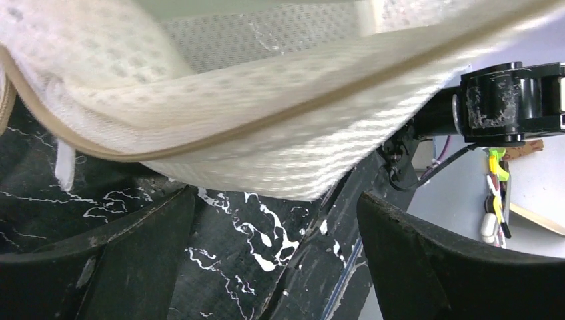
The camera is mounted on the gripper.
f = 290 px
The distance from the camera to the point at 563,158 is 199.2 cm.
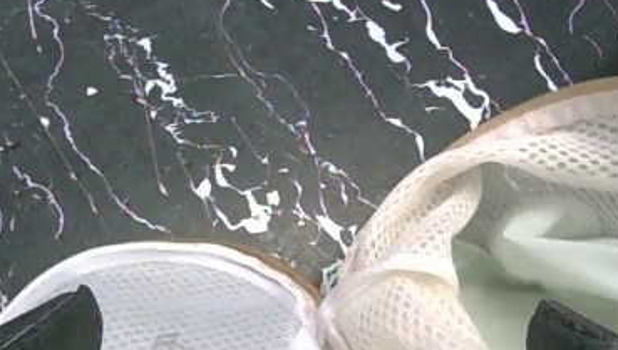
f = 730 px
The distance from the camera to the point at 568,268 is 26.9 cm.
